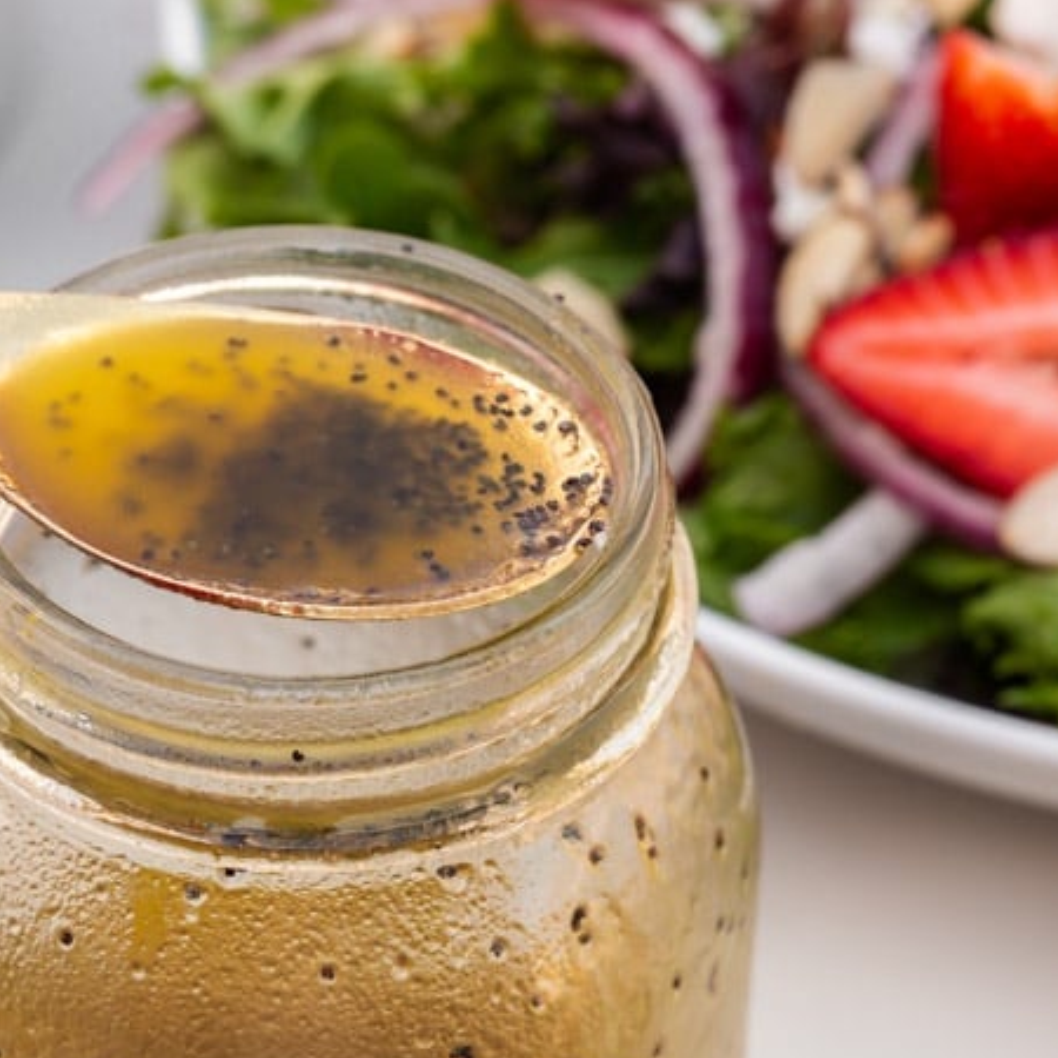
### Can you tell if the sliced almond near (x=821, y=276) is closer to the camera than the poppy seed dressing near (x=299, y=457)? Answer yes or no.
no

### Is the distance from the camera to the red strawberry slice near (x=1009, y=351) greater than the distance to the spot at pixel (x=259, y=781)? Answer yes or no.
yes

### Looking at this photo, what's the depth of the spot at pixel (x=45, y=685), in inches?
about 13.2 in

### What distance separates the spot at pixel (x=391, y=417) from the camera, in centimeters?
about 35.0 cm

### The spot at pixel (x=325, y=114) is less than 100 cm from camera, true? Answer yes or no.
yes

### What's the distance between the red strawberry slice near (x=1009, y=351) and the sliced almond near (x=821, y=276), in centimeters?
about 2.6 cm

